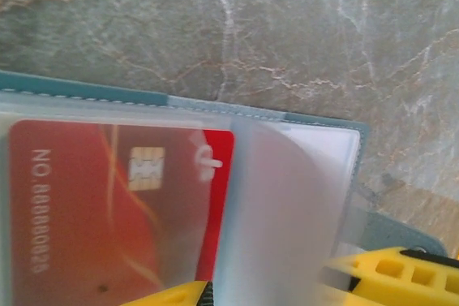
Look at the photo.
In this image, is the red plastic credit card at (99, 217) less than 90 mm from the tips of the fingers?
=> Yes
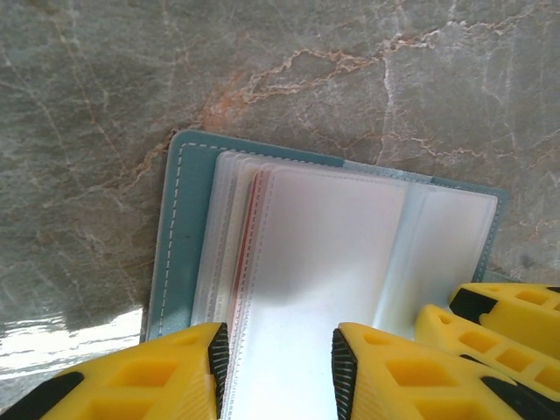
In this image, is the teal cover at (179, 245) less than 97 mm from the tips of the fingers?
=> Yes
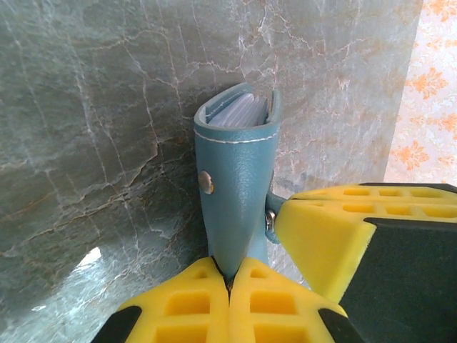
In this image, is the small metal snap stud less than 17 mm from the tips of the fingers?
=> No
